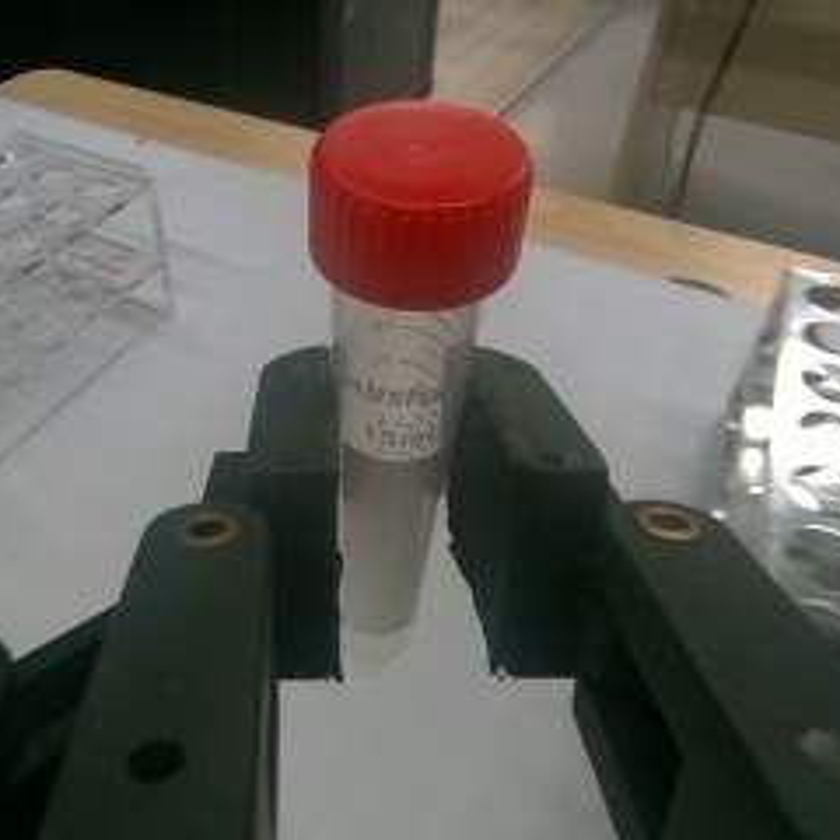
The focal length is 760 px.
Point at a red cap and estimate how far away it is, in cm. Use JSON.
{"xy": [418, 166], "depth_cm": 6.1}
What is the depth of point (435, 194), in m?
0.058
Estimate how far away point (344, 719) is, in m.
0.227
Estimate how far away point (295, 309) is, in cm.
36.9
